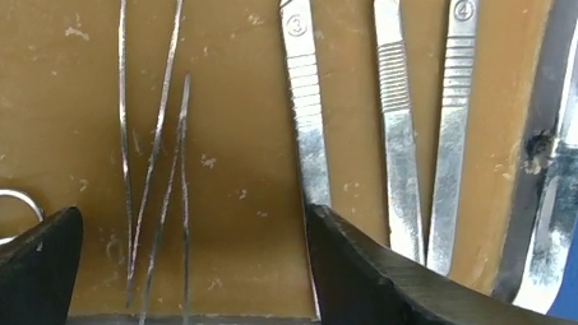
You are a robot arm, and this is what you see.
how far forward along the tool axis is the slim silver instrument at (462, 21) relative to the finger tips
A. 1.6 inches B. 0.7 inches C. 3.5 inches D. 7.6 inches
A
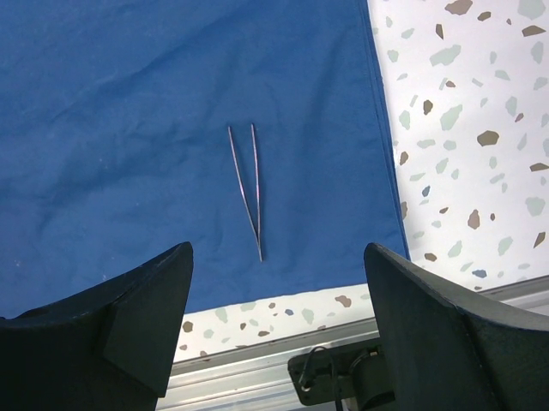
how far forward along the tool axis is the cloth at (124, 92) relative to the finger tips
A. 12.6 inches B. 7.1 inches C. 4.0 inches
B
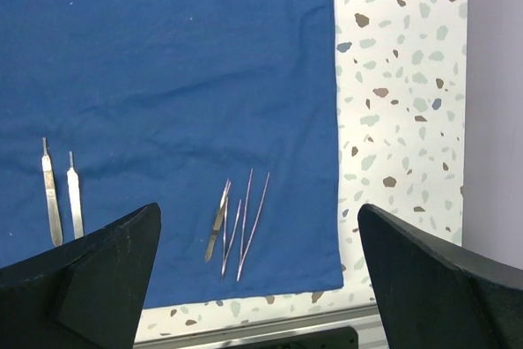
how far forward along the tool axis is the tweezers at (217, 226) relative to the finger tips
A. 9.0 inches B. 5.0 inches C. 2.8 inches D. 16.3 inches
B
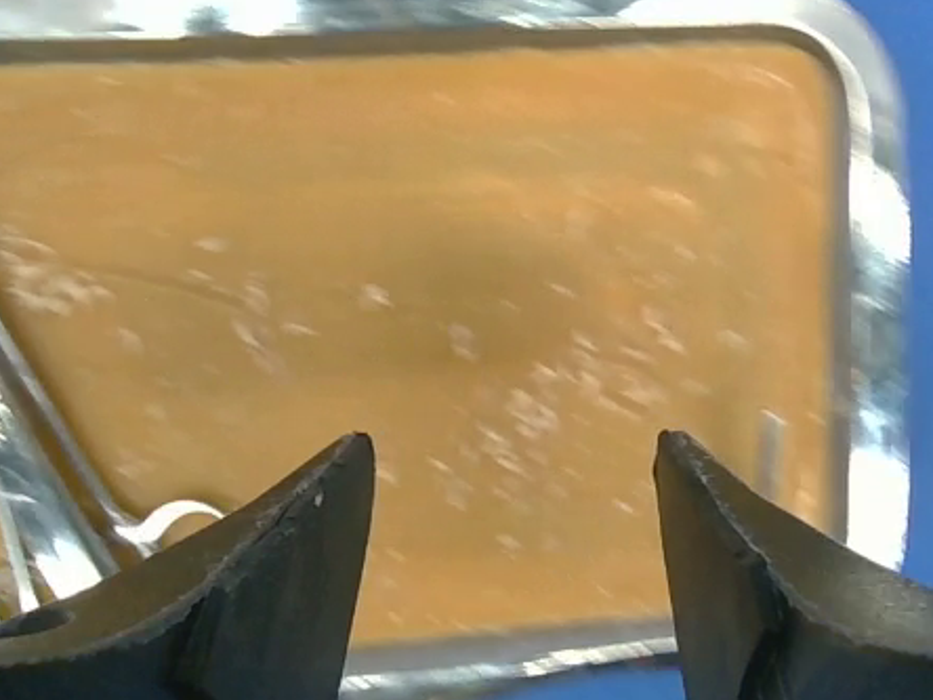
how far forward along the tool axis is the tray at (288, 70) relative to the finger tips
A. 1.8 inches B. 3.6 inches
B
